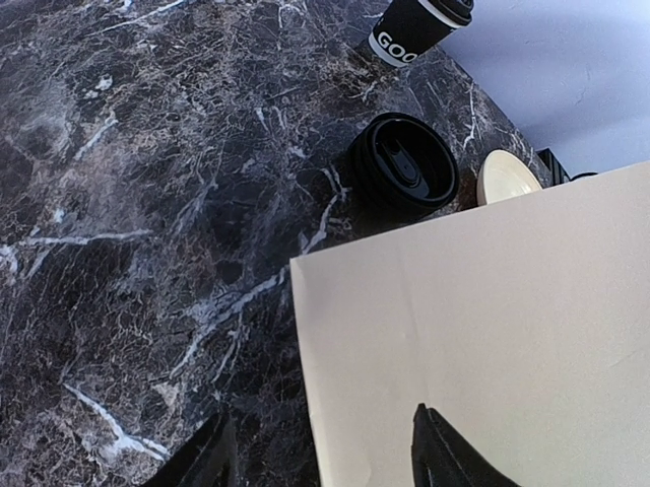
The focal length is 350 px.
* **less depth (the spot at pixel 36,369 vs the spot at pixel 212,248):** The spot at pixel 36,369
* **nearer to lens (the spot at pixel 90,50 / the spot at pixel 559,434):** The spot at pixel 559,434
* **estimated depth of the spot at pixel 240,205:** 0.235m
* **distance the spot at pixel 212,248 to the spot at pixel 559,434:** 0.219m
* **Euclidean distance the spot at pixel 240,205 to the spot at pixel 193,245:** 0.044m
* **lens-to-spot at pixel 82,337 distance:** 0.162m
